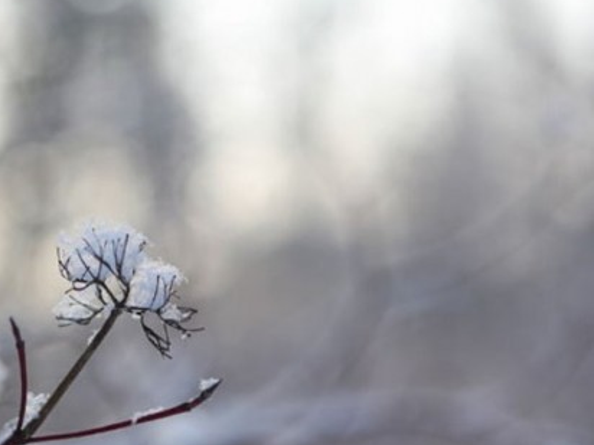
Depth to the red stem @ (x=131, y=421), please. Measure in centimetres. Maybe 36.6 centimetres.
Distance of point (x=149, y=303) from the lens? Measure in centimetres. 34.4 centimetres.
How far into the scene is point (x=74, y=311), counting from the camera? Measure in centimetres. Approximately 35.3 centimetres.
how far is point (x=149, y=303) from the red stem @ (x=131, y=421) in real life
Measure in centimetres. Looks like 3.7 centimetres.
